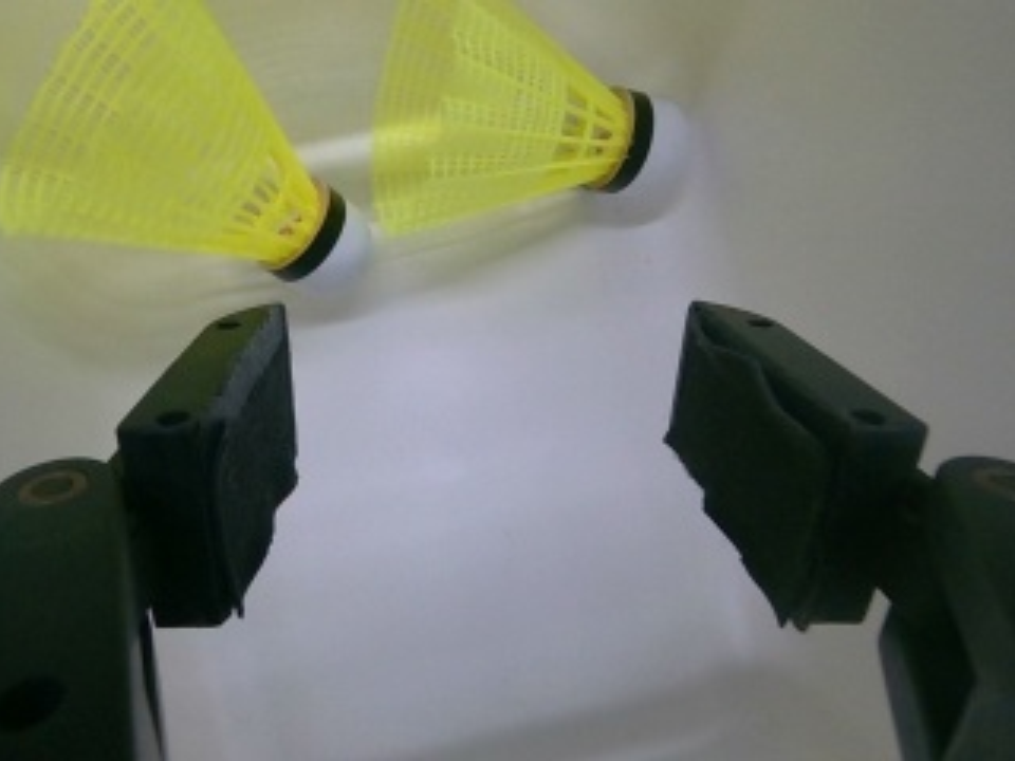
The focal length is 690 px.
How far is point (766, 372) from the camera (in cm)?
8.8
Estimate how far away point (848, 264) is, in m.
0.205
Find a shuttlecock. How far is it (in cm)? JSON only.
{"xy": [505, 131], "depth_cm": 14.9}
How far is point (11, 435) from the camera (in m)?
0.188
